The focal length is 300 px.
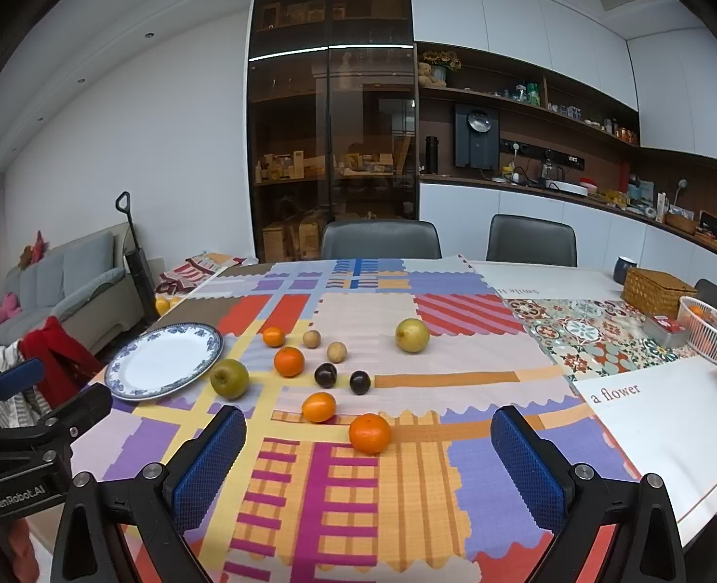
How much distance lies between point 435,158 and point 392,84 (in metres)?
0.463

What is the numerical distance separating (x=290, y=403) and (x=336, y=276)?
0.444 meters

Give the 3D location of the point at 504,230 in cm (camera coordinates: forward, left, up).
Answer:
(97.8, -52.9, 23.2)

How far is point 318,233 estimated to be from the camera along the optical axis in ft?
5.095

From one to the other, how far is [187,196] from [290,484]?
1976mm

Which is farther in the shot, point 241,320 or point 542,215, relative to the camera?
point 542,215

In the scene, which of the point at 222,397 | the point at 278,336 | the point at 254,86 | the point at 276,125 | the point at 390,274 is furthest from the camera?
the point at 276,125

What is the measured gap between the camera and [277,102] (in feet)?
4.092

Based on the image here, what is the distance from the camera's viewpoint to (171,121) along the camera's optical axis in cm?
147.2

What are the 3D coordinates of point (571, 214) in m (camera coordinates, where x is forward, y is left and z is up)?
(1.226, -1.097, 0.433)

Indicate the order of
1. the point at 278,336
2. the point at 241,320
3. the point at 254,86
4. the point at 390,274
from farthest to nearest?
the point at 254,86
the point at 390,274
the point at 241,320
the point at 278,336

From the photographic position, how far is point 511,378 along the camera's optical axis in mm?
342

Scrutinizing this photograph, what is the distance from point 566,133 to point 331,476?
7.257ft

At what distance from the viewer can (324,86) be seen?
1.214m

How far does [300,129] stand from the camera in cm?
139.7

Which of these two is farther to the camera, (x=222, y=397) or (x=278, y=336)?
(x=278, y=336)

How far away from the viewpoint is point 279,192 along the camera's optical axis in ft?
5.044

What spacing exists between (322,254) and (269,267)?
170 mm

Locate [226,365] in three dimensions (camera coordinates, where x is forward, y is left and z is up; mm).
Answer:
(318, 157, -84)

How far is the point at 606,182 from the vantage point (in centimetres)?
147.7

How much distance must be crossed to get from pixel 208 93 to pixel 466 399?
2.104 metres

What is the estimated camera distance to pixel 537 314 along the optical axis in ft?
1.690
